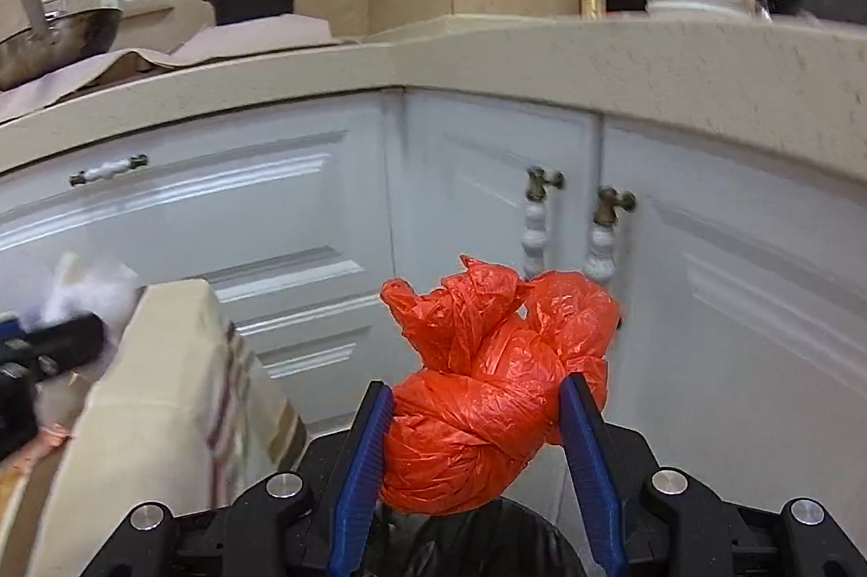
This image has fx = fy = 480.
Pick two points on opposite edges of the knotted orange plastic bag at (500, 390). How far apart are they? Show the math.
True size ≈ 6.5 cm
Endpoints: (499, 264), (501, 493)
Apparent size = √((501 - 499)² + (493 - 264)²) = 229 px
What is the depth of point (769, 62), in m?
0.165
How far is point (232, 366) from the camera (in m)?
0.383
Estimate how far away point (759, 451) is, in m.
0.244
